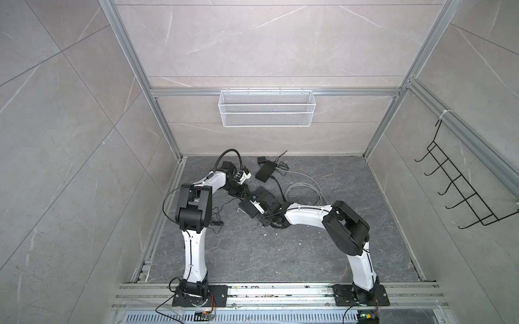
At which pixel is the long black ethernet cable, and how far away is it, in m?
(270, 175), 1.116 m
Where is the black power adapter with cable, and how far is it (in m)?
(261, 160), 1.218 m
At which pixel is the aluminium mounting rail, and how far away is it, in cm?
(139, 295), 75.9 cm
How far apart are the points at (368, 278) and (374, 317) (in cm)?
24.8
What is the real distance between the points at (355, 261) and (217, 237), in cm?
58.5
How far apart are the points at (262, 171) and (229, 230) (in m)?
0.390
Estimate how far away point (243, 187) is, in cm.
93.3
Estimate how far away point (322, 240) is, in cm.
89.1
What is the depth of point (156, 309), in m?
0.634
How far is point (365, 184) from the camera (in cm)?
110.4
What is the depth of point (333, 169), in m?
1.169
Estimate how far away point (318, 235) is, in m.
0.910
